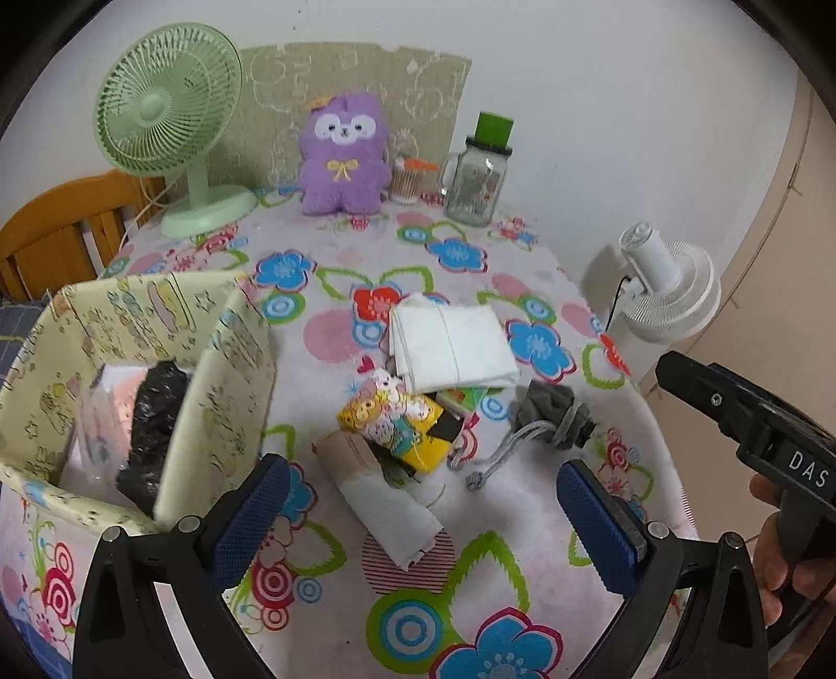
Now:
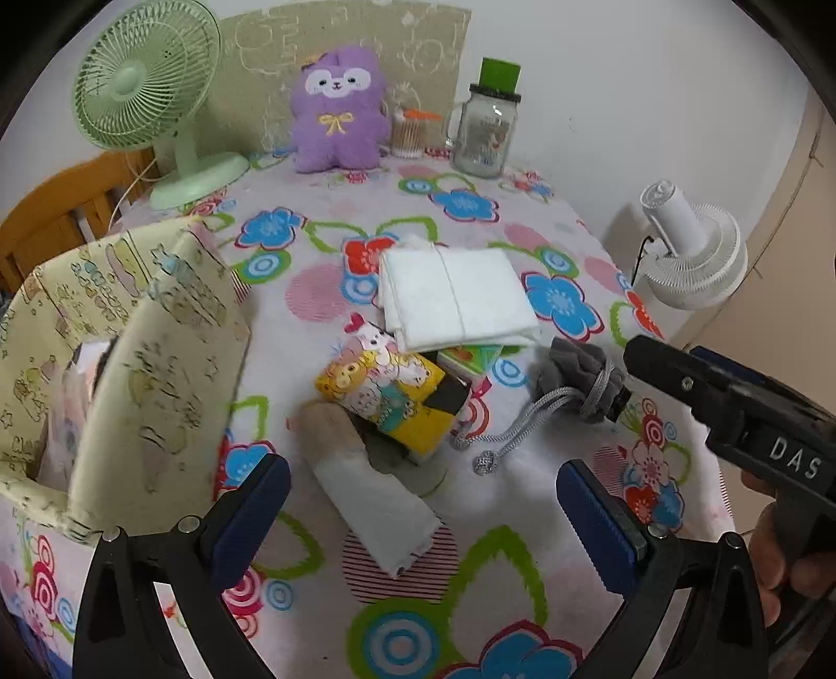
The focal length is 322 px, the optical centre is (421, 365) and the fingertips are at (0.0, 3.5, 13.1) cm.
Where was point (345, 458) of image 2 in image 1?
[365, 476]
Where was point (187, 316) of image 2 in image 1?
[238, 362]
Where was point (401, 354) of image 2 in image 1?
[408, 394]
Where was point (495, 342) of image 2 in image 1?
[483, 384]
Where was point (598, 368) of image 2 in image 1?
[567, 404]
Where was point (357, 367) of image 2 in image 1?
[373, 404]
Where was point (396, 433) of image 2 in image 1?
[406, 456]
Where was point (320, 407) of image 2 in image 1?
[343, 435]
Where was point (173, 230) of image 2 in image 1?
[218, 280]
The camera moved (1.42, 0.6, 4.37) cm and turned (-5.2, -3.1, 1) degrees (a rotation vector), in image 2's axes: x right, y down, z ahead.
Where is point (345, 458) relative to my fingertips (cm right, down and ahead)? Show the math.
Match in image 1: (365, 476)
Lens distortion: small
Corrected for the turn = (365, 476) rotated by (5.2, 3.1, -1) degrees = (386, 444)
Parallax in x = 386 - 345 = 41 px
Pixels from centre = 386 - 421 = -35 px
Depth = (focal length × move right - pixels from centre × move ahead) / parallax = (322 × 1.42 - (-35) × 4.37) / 41 = (457.24 - (-152.95)) / 41 = 610.19 / 41 = 14.9 cm
Right of the camera ≈ -3.7 cm
Down from the camera ≈ 4.5 cm
From the fingertips = (right, down, depth) - fingertips = (-3.7, 4.5, 14.9) - (0.0, 3.5, 13.1) = (-3.7, 1.0, 1.8) cm
Between the fingers? no
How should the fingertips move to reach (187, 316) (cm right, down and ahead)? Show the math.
Match in image 1: (238, 362)
Lens distortion: too large to triangulate
Depth by eye ≈ 11.4 cm
Right of the camera ≈ -10.4 cm
Down from the camera ≈ -2.1 cm
From the fingertips = (right, down, depth) - fingertips = (-10.4, -2.1, 11.4) - (0.0, 3.5, 13.1) = (-10.4, -5.6, -1.7) cm
Between the fingers? no
